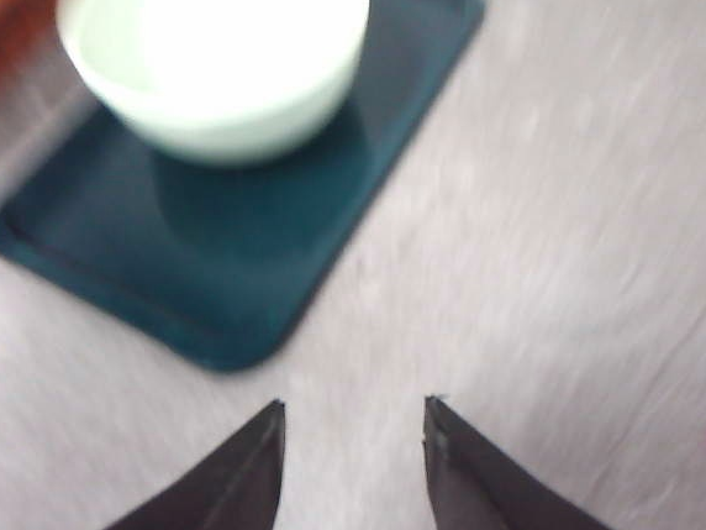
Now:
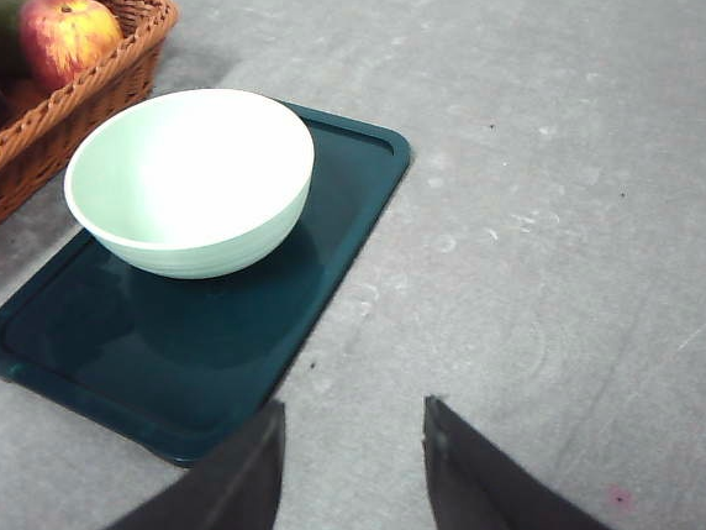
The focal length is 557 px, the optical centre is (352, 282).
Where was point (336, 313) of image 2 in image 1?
[388, 204]
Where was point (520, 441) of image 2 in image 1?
[602, 365]
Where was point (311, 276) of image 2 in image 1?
[360, 157]
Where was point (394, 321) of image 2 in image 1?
[457, 217]
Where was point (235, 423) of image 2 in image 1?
[270, 327]
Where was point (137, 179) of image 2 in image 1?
[152, 28]
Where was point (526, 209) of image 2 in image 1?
[627, 82]
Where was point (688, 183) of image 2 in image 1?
out of view
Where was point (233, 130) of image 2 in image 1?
out of view
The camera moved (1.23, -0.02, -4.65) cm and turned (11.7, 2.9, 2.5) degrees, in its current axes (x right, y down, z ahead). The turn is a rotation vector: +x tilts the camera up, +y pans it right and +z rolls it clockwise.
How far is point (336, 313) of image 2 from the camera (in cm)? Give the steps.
In image 1: (388, 204)
Lens distortion: small
Without the rotation = (388, 204) rotated by (-11.7, -2.9, -2.5) degrees = (359, 317)
Disparity in x = 359 - 336 = 23 px
Pixels from centre = 359 - 352 = 7 px
Depth = (focal length · move right - pixels from centre · move ahead) / disparity = (557 · 1.23 - 7 · (-4.65)) / 23 = (685.11 - (-32.55)) / 23 = 717.66 / 23 = 31.2 cm
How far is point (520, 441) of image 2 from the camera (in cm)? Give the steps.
In image 1: (602, 365)
Lens distortion: small
Without the rotation = (602, 365) rotated by (-11.7, -2.9, -2.5) degrees = (586, 472)
Disparity in x = 586 - 520 = 66 px
Pixels from centre = 586 - 352 = 234 px
Depth = (focal length · move right - pixels from centre · move ahead) / disparity = (557 · 1.23 - 234 · (-4.65)) / 66 = (685.11 - (-1088.1)) / 66 = 1773.21 / 66 = 26.9 cm
